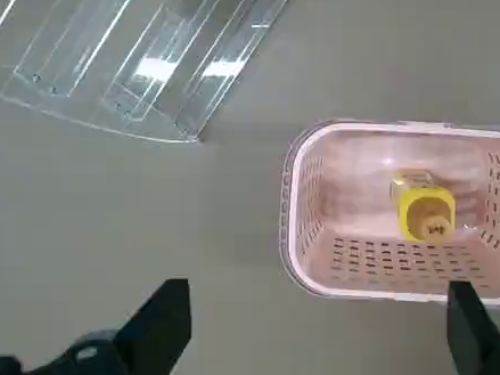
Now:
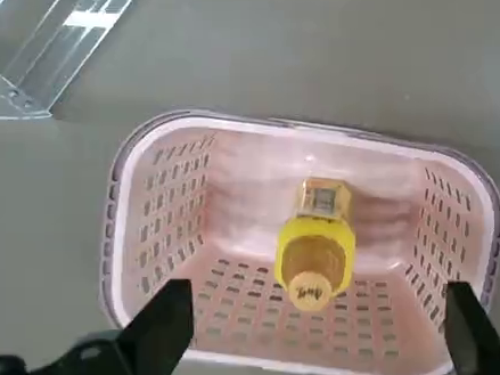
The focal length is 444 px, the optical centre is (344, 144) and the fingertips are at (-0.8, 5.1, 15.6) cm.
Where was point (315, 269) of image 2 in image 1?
[437, 215]
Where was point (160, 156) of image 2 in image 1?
[310, 154]
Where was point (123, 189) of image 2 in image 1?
[295, 176]
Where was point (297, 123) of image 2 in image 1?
[407, 122]
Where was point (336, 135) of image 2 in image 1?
[436, 126]
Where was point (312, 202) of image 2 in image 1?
[412, 181]
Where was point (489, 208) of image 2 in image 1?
out of view
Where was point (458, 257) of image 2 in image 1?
out of view
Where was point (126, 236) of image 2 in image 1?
[297, 210]
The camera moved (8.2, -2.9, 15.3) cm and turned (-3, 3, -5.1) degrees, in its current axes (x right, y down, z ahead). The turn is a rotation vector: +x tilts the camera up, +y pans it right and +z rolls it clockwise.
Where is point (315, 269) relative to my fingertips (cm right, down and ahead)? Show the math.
Same point in image 1: (437, 215)
Lens distortion: small
With the camera's turn undone = (437, 215) rotated by (3, -3, 5.1) degrees = (407, 198)
Shift in x = 407 - 315 = 92 px
Pixels from centre = 407 - 344 = 63 px
Depth = (focal length × move right - pixels from centre × move ahead) / shift = (444 × 8.2 - 63 × 15.3) / 92 = (3640.8 - 963.9) / 92 = 2676.9 / 92 = 29.1 cm
Right of the camera = (x - centre x) × depth / focal length = (315 - 344) × 29.1 / 444 = -1.9 cm
Down from the camera = (y - centre y) × depth / focal length = (269 - 144) × 29.1 / 444 = 8.2 cm
Offset = (right, down, depth) - fingertips = (-1.9, 8.2, 29.1) - (-0.8, 5.1, 15.6) = (-1.1, 3.1, 13.5) cm
If I closed now, would that point be between the fingertips? no
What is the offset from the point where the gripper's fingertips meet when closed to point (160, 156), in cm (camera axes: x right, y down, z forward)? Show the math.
Same point in image 1: (310, 154)
Lens distortion: small
With the camera's turn undone = (310, 154) rotated by (3, -3, 5.1) degrees = (287, 127)
Shift in x = 287 - 160 = 127 px
Pixels from centre = 287 - 344 = -57 px
Depth = (focal length × move right - pixels from centre × move ahead) / shift = (444 × 8.2 - (-57) × 15.3) / 127 = (3640.8 - (-872.1)) / 127 = 4512.9 / 127 = 35.5 cm
Right of the camera ≈ -14.9 cm
Down from the camera ≈ 1.0 cm
Offset = (right, down, depth) - fingertips = (-14.9, 1.0, 35.5) - (-0.8, 5.1, 15.6) = (-14.1, -4.1, 19.9) cm
If I closed now, would that point be between the fingertips? no
